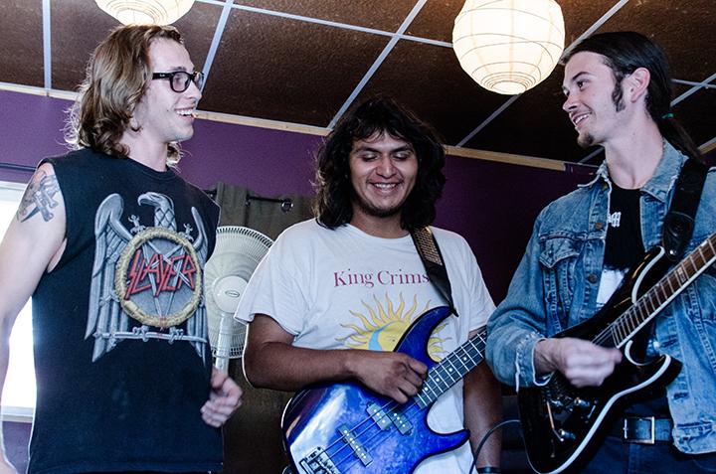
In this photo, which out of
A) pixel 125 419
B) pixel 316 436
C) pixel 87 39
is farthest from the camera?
pixel 87 39

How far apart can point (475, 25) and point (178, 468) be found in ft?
6.54

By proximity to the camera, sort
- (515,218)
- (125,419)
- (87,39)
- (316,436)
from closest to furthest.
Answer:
(125,419) → (316,436) → (87,39) → (515,218)

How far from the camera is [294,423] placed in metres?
2.11

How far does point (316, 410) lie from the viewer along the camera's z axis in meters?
2.11

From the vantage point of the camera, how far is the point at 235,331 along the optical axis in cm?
364

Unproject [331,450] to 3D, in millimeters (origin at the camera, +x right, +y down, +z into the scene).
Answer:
(-70, 569, 2068)

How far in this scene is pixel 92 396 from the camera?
146 cm

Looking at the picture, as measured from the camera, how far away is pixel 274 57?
372cm

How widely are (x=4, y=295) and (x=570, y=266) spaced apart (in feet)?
4.06

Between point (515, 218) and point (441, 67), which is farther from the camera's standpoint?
point (515, 218)

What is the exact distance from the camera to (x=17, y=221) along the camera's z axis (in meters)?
1.52

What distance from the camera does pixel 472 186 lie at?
15.9 feet

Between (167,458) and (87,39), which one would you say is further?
(87,39)

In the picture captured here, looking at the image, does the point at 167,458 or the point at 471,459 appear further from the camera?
the point at 471,459

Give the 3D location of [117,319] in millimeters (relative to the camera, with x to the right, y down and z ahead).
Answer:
(-475, 163, 1536)

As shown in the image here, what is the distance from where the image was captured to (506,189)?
492 cm

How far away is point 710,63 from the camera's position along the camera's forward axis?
368 cm

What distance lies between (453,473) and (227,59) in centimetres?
240

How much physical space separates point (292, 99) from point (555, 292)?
260 cm

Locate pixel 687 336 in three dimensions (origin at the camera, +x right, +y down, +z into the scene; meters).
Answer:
(0.68, 0.20, 1.59)

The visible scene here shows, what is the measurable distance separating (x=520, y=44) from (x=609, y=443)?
66.2 inches

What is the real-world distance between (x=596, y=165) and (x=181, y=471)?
166 inches
